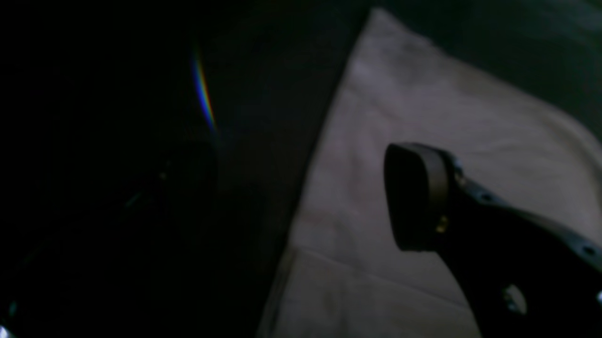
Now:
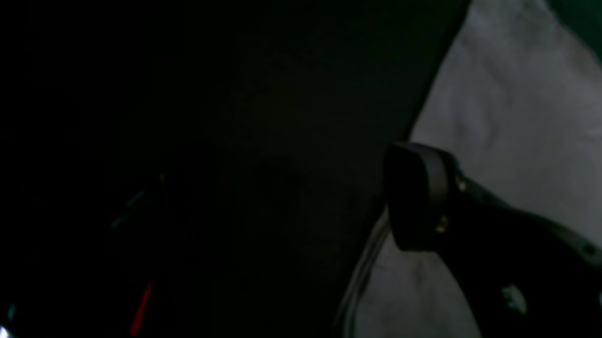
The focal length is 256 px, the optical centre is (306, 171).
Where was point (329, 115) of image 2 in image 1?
[232, 162]
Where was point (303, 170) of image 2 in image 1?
[209, 215]
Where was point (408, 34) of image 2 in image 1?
[299, 84]
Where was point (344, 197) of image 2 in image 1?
[253, 235]
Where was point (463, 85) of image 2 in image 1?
[353, 124]
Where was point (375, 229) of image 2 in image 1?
[283, 263]
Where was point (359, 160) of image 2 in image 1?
[264, 200]
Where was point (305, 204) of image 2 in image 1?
[215, 246]
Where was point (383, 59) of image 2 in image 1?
[278, 108]
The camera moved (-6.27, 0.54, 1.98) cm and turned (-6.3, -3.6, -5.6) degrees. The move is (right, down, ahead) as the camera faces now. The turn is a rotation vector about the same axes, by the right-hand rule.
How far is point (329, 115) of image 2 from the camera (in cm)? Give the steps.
Match in image 1: (232, 162)
Lens distortion: small
With the camera's turn undone = (232, 162) rotated by (6.3, 3.6, 5.6) degrees = (251, 128)
Shift in x = 251 − 329 = -78 px
Pixels from centre = 251 − 306 = -55 px
Depth = (focal length × move right − pixels from centre × move ahead) / shift = (256 × (-6.27) − (-55) × 1.98) / (-78) = (-1605.12 − (-108.9)) / (-78) = -1496.22 / (-78) = 19.2 cm
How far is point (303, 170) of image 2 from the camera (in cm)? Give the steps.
Match in image 1: (209, 215)
Lens distortion: small
With the camera's turn undone = (209, 215) rotated by (6.3, 3.6, 5.6) degrees = (226, 177)
Shift in x = 226 − 303 = -77 px
Pixels from centre = 226 − 306 = -80 px
Depth = (focal length × move right − pixels from centre × move ahead) / shift = (256 × (-6.27) − (-80) × 1.98) / (-77) = (-1605.12 − (-158.4)) / (-77) = -1446.72 / (-77) = 18.8 cm
